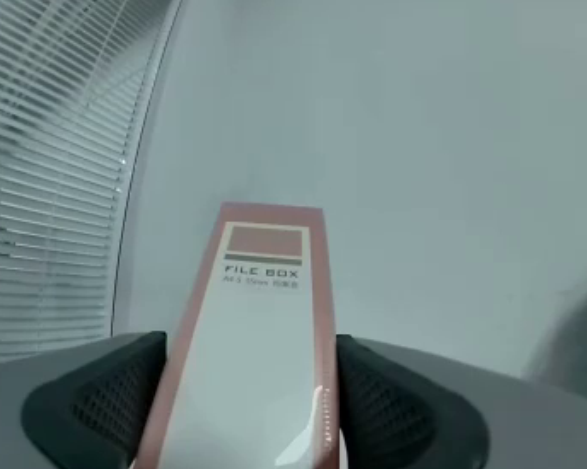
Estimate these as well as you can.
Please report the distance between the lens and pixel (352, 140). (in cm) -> 64.2 cm, roughly.
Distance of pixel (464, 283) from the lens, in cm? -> 51.6 cm, roughly.
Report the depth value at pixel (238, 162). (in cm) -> Close to 75.1 cm.
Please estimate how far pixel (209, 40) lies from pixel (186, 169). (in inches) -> approx 19.6 in
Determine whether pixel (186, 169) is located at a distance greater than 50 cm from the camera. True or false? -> True.
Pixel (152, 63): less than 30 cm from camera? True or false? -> False.
